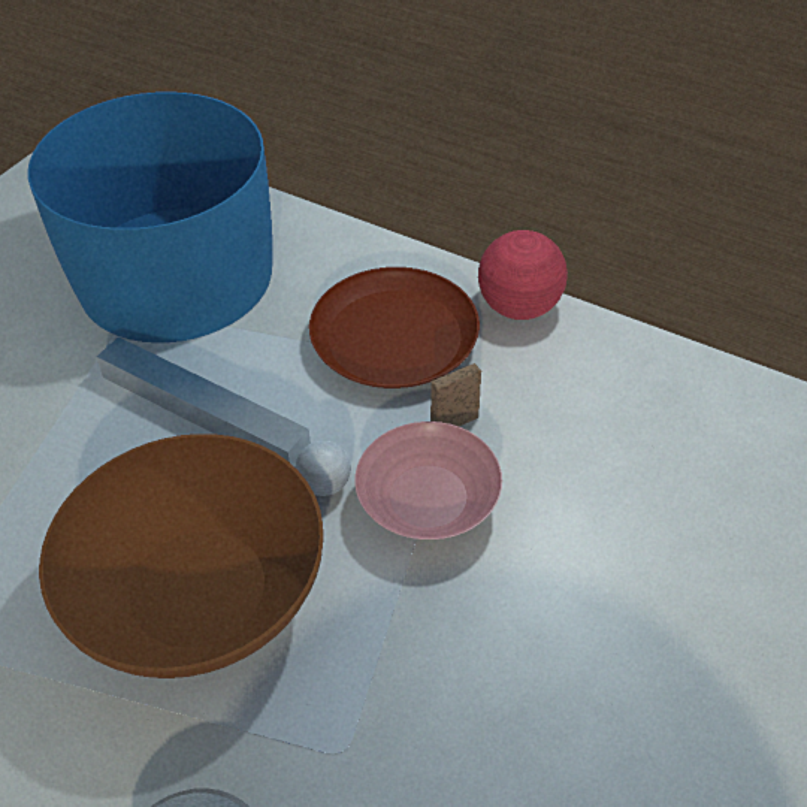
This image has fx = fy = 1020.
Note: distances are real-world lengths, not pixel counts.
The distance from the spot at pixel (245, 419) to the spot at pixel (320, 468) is 82 millimeters.
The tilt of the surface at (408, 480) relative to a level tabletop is 1 degree.
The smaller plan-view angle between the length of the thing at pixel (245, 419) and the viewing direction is 57 degrees.
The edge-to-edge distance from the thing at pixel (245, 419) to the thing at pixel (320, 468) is 8 millimeters.
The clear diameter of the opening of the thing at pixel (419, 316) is 135 millimeters.
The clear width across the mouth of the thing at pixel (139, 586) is 173 millimeters.
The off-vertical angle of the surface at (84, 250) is 1 degree.
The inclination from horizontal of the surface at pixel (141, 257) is 89 degrees.
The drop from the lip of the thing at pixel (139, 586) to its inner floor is 54 millimeters.
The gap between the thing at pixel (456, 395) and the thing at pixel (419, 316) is 29 millimeters.
